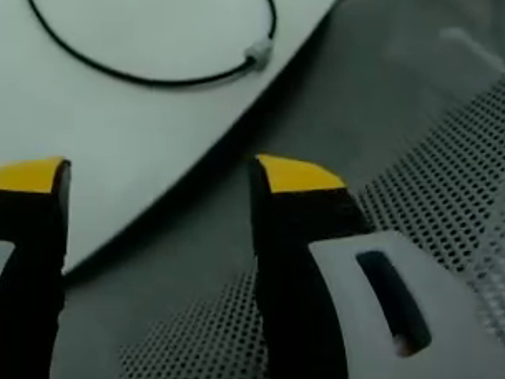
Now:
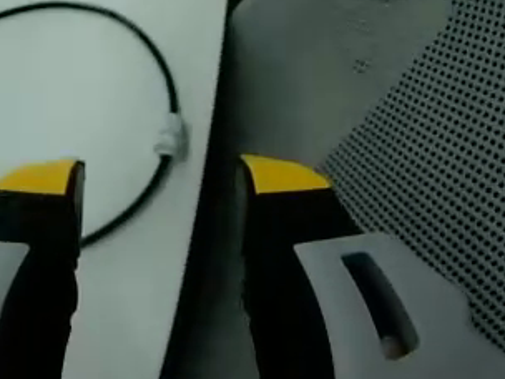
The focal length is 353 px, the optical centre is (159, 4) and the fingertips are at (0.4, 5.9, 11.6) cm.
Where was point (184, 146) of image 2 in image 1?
[265, 61]
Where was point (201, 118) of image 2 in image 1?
[286, 52]
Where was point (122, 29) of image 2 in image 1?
out of view
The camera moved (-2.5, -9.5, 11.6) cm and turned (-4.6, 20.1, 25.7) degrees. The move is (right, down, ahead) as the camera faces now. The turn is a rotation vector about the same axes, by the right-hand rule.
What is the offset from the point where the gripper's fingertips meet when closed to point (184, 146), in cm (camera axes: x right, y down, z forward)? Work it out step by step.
In image 1: (265, 61)
Lens distortion: small
With the camera's turn undone = (265, 61) rotated by (4.6, -20.1, -25.7) degrees = (149, 9)
Shift in y = 9 - 146 = -137 px
Pixels from centre = 9 - 4 = 5 px
Depth = (focal length · move down - pixels from centre · move ahead) / shift = (353 · (-9.5) - 5 · 11.6) / (-137) = (-3353.5 - 58) / (-137) = -3411.5 / (-137) = 24.9 cm
Right of the camera ≈ 1.9 cm
Down from the camera ≈ 10.6 cm
Offset = (right, down, depth) - fingertips = (1.9, 10.6, 24.9) - (0.4, 5.9, 11.6) = (1.5, 4.7, 13.3) cm
Between the fingers? no
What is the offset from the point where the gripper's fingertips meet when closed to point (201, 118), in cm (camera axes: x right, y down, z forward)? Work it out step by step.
In image 1: (286, 52)
Lens distortion: small
With the camera's turn undone = (286, 52) rotated by (4.6, -20.1, -25.7) degrees = (162, -7)
Shift in y = -7 - 118 = -125 px
Pixels from centre = -7 - 4 = -11 px
Depth = (focal length · move down - pixels from centre · move ahead) / shift = (353 · (-9.5) - (-11) · 11.6) / (-125) = (-3353.5 - (-127.6)) / (-125) = -3225.9 / (-125) = 25.8 cm
Right of the camera ≈ 3.2 cm
Down from the camera ≈ 8.7 cm
Offset = (right, down, depth) - fingertips = (3.2, 8.7, 25.8) - (0.4, 5.9, 11.6) = (2.8, 2.8, 14.2) cm
Between the fingers? no
